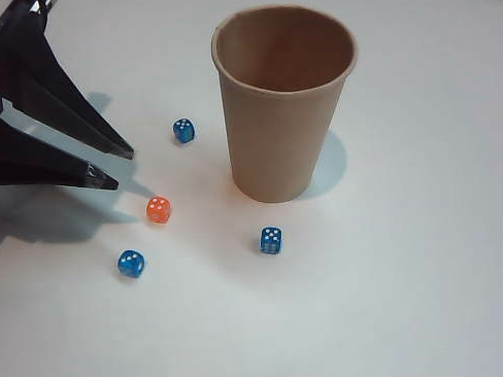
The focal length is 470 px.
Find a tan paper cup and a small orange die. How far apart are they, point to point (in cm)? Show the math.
Tan paper cup: pixel (283, 58), depth: about 27.6 cm
Small orange die: pixel (158, 205), depth: about 28.7 cm
Offset in the image plane: about 11.4 cm
Depth offset = 28.7 - 27.6 = 1.1 cm
Distance = sqrt(offset in the image plane^2 + depth offset^2) = sqrt(11.4^2 + 1.1^2) = 11.5 cm
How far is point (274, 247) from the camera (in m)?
0.271
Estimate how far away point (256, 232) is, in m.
0.287
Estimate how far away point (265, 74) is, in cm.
28.3
